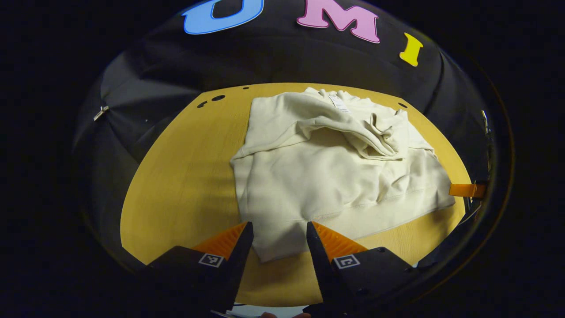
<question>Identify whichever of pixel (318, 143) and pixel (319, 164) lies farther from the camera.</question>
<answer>The farther one is pixel (318, 143).</answer>
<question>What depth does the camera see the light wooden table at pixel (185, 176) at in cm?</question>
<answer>21.5 cm.</answer>
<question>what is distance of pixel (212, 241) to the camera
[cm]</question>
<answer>It's about 8.7 cm away.</answer>
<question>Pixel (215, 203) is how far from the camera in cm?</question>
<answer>It's about 18.4 cm away.</answer>
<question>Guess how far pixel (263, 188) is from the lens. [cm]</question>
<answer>Its depth is about 18.8 cm.</answer>
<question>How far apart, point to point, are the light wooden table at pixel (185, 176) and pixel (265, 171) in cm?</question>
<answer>About 15.2 cm apart.</answer>
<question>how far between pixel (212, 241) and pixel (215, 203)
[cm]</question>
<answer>Just about 10.6 cm.</answer>
